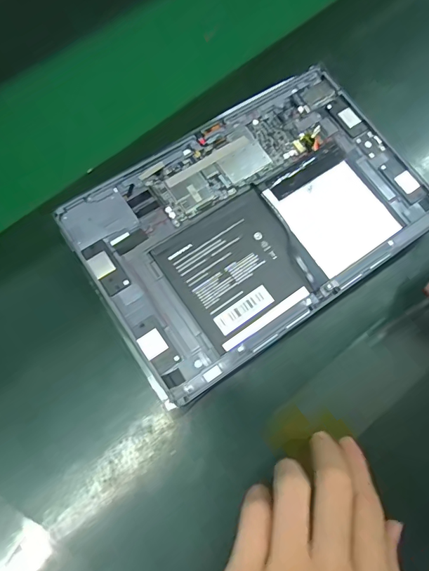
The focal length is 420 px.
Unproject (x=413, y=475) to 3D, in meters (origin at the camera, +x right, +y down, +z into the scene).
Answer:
(0.182, 0.175, 0.390)

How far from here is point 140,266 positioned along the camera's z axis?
0.304m

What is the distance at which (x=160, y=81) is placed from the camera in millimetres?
1397

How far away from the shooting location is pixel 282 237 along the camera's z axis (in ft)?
1.022

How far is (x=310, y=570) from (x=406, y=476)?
251mm

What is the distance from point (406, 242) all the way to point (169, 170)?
18.8 centimetres

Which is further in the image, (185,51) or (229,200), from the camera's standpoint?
(185,51)

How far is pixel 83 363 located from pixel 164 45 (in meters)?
1.363

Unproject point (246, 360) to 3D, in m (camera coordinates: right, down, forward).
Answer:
(0.022, 0.052, 0.291)

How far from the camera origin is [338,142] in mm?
342

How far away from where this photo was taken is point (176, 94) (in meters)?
1.412

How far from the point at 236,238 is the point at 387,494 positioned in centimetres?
27.9

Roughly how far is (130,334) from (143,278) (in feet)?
0.134

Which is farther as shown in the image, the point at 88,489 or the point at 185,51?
the point at 185,51

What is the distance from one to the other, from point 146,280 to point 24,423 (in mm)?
132

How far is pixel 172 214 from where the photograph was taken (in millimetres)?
315

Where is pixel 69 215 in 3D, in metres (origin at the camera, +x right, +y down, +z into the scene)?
(-0.105, -0.051, 0.306)

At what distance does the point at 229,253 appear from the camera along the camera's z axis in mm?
308

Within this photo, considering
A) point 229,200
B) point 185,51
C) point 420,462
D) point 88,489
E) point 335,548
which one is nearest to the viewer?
point 335,548

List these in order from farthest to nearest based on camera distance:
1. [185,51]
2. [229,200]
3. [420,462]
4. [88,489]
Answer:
[185,51]
[420,462]
[229,200]
[88,489]

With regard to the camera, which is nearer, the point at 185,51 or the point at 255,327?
the point at 255,327

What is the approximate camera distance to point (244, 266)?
0.305 m

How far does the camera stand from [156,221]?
31.3cm
